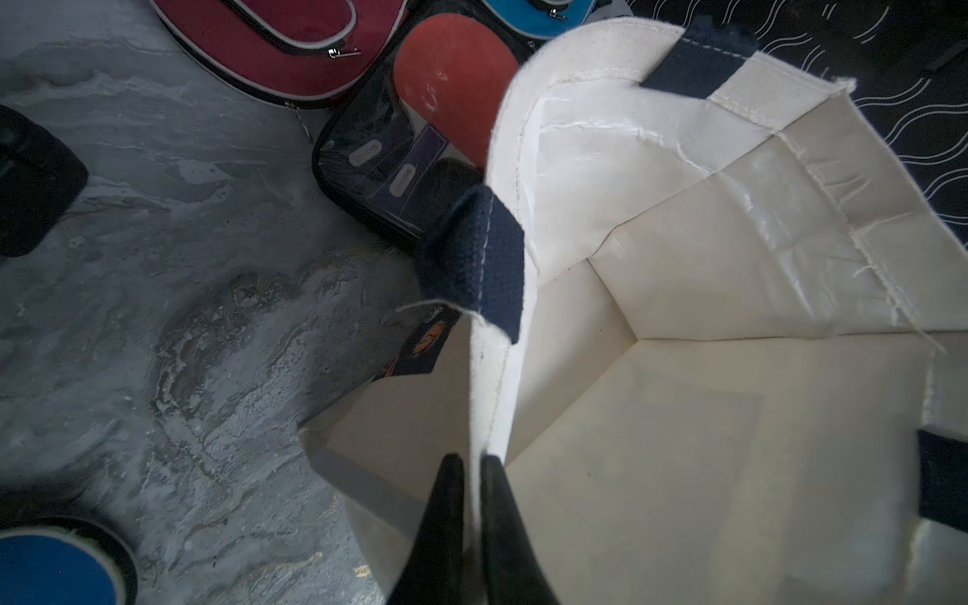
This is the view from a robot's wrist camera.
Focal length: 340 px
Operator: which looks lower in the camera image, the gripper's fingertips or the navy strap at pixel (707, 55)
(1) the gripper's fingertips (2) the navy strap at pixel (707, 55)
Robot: 1
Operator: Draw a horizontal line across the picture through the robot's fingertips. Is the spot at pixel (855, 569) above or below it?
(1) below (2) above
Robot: 1
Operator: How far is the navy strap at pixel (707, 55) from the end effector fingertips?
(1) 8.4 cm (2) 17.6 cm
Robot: 2
